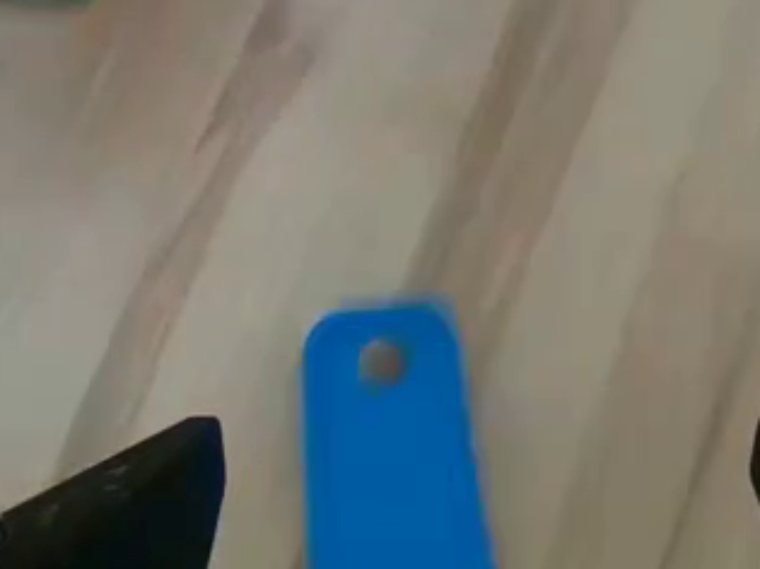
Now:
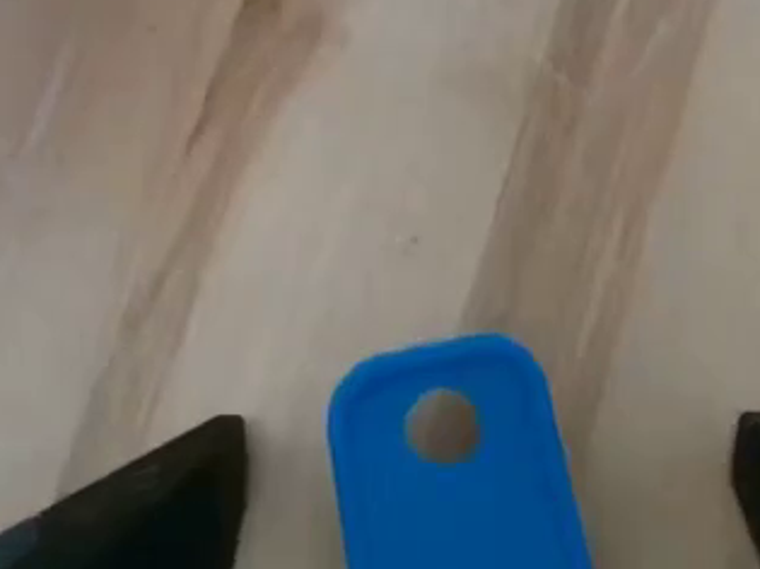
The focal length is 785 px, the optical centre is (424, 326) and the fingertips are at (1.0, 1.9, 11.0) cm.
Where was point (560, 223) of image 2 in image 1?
[477, 226]
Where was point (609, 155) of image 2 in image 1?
[517, 180]
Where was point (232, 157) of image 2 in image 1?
[233, 158]
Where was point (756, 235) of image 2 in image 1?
[616, 245]
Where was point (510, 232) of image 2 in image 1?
[440, 230]
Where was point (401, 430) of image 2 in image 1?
[356, 365]
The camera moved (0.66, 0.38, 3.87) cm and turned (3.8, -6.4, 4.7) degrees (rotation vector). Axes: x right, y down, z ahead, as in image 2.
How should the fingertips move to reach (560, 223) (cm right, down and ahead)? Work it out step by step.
In image 1: (477, 226)
Lens distortion: small
Without the rotation = (477, 226) rotated by (-3.8, 6.4, -4.7) degrees = (559, 270)
Parallax in y = 270 - 223 = 47 px
Pixels from centre = 270 - 326 = -56 px
Depth = (focal length · move down - pixels from centre · move ahead) / parallax = (785 · 0.38 - (-56) · 3.87) / 47 = (298.3 - (-216.72)) / 47 = 515.02 / 47 = 11.0 cm
Right of the camera = (x - centre x) · depth / focal length = (560 - 424) · 11.0 / 785 = 1.9 cm
Down from the camera = (y - centre y) · depth / focal length = (223 - 326) · 11.0 / 785 = -1.4 cm
From the fingertips = (right, down, depth) - fingertips = (1.9, -1.4, 11.0) - (1.0, 1.9, 11.0) = (0.9, -3.3, 0.0) cm
Is that point where the fingertips would close? no
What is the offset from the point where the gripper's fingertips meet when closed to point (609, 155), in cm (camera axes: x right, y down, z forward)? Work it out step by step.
In image 1: (517, 180)
Lens distortion: small
Without the rotation = (517, 180) rotated by (-3.8, 6.4, -4.7) degrees = (596, 220)
Parallax in y = 220 - 155 = 65 px
Pixels from centre = 220 - 326 = -106 px
Depth = (focal length · move down - pixels from centre · move ahead) / parallax = (785 · 0.38 - (-106) · 3.87) / 65 = (298.3 - (-410.22)) / 65 = 708.52 / 65 = 10.9 cm
Right of the camera = (x - centre x) · depth / focal length = (609 - 424) · 10.9 / 785 = 2.6 cm
Down from the camera = (y - centre y) · depth / focal length = (155 - 326) · 10.9 / 785 = -2.4 cm
From the fingertips = (right, down, depth) - fingertips = (2.6, -2.4, 10.9) - (1.0, 1.9, 11.0) = (1.6, -4.3, -0.1) cm
Is that point where the fingertips would close? no
